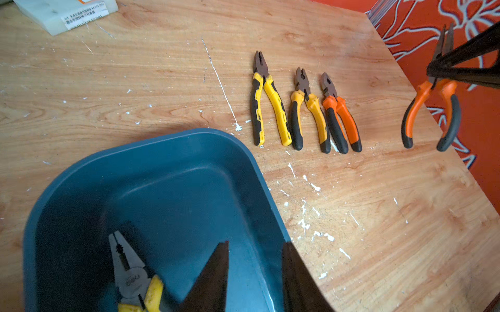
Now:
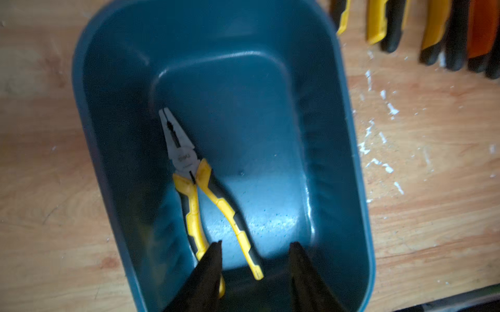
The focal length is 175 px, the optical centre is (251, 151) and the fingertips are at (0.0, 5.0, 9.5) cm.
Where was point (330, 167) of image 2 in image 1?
[275, 252]
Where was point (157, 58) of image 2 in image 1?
[110, 190]
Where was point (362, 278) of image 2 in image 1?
out of view
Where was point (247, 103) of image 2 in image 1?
[196, 208]
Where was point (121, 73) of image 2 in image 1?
[73, 211]
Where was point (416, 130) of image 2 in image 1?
[338, 199]
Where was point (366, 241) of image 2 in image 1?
out of view
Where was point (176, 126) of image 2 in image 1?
[126, 247]
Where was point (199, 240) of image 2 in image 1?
out of view
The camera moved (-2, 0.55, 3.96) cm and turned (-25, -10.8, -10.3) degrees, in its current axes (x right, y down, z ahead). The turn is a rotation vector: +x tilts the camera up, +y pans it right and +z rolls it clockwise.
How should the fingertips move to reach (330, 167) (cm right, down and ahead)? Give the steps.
Same point in image 1: (275, 252)
Lens distortion: small
Without the rotation = (275, 252) rotated by (25, 10.8, 10.3) degrees = (294, 173)
Disparity in x = 294 - 330 = -36 px
Pixels from centre = 294 - 251 = 43 px
Depth = (focal length * move right - pixels from centre * move ahead) / disparity = (175 * (-2) - 43 * 3.96) / (-36) = (-350 - 170.28) / (-36) = -520.28 / (-36) = 14.5 cm
Right of the camera = (x - centre x) * depth / focal length = (330 - 251) * 14.5 / 175 = 6.5 cm
Down from the camera = (y - centre y) * depth / focal length = (167 - 151) * 14.5 / 175 = 1.3 cm
From the fingertips = (right, down, depth) - fingertips = (6.5, 1.3, 14.5) - (0.0, 5.0, 9.5) = (6.5, -3.7, 5.0) cm
Between the fingers? no
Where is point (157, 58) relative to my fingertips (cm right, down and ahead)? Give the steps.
Same point in image 1: (110, 190)
Lens distortion: small, but non-square pixels can throw off triangulation
Depth ≈ 14.6 cm
Right of the camera ≈ -7.9 cm
Down from the camera ≈ -7.3 cm
From the fingertips = (right, down, depth) - fingertips = (-7.9, -7.3, 14.6) - (0.0, 5.0, 9.5) = (-7.9, -12.3, 5.1) cm
Between the fingers? no
